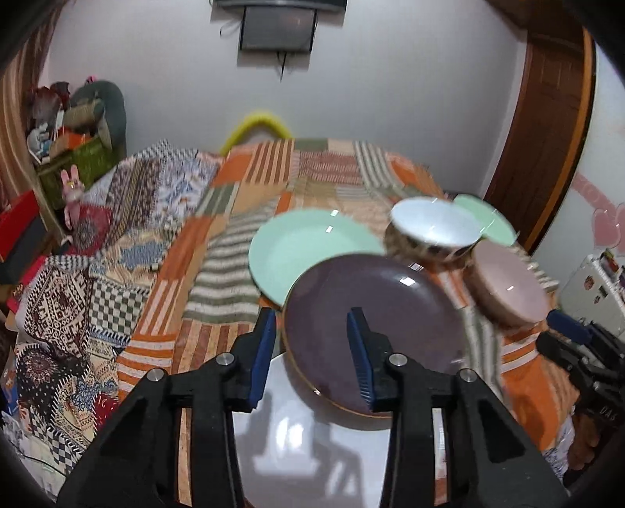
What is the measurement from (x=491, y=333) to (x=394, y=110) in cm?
161.3

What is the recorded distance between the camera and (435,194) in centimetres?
67.8

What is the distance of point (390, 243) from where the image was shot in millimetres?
364

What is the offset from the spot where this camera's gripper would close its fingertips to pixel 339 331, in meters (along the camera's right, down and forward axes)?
(0.026, 0.041, 0.093)

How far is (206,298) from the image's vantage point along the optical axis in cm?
27.3

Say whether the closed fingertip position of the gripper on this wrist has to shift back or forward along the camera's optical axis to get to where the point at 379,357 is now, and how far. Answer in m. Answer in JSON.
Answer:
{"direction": "back", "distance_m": 0.051}

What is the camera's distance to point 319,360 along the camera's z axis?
19.5cm

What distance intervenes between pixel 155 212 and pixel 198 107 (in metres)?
0.934

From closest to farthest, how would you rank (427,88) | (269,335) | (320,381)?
(269,335) < (320,381) < (427,88)

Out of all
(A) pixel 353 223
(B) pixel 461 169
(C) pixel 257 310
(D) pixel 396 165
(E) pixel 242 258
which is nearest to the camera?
(C) pixel 257 310

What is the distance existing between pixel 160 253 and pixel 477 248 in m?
0.620

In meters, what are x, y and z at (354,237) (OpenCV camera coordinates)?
(0.062, -0.024, 0.359)

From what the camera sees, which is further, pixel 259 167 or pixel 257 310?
pixel 259 167

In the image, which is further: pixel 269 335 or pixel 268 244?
pixel 268 244

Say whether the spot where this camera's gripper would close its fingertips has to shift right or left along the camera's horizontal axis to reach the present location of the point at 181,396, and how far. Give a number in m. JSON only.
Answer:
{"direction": "left", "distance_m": 0.043}

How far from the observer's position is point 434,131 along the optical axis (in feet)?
4.992

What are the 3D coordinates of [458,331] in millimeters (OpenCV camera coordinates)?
(156, 85, 214)

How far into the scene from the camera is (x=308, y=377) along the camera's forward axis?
0.177 meters

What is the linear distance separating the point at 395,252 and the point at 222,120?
136.6cm

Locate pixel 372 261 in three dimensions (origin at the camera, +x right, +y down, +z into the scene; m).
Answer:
(0.070, 0.010, 0.279)

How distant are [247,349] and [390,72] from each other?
1.720 metres

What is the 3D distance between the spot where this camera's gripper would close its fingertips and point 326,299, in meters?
0.115

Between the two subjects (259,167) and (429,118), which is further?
(429,118)

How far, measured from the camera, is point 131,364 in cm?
21.8

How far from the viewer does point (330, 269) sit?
0.873ft

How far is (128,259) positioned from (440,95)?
202.2 cm

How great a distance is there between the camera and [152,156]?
649mm
